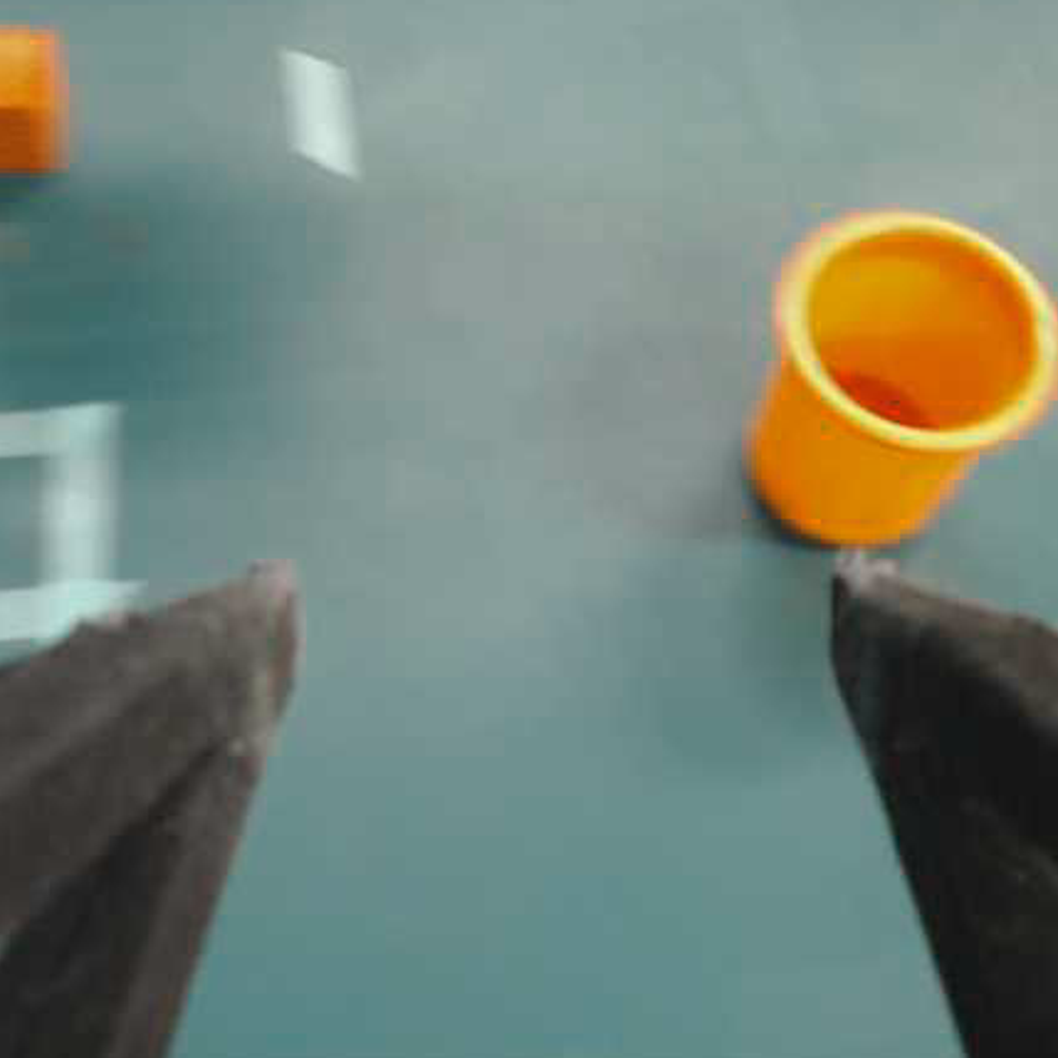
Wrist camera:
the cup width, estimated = 5.7 centimeters
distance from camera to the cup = 37.2 centimeters
